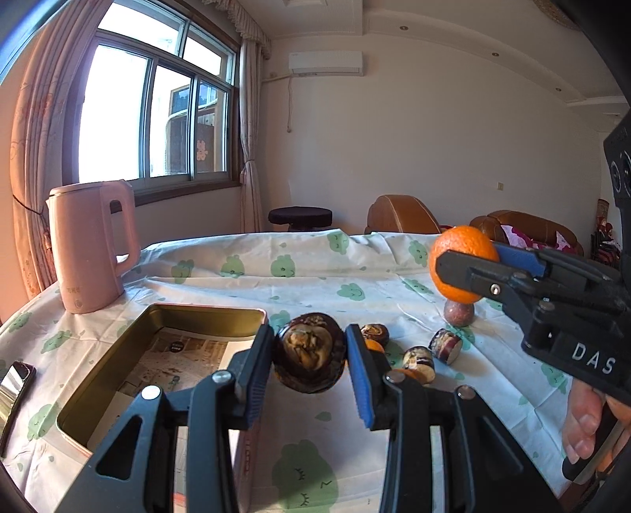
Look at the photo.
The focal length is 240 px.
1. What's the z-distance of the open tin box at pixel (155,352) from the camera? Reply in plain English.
Looking through the camera, the open tin box at pixel (155,352) is about 227 millimetres away.
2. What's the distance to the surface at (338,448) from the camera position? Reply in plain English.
The camera sees the surface at (338,448) at a depth of 145 millimetres.
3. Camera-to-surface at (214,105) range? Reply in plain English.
The surface at (214,105) lies at roughly 1758 millimetres from the camera.
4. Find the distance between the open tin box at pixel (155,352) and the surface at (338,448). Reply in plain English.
The vector from the open tin box at pixel (155,352) to the surface at (338,448) has a length of 219 millimetres.
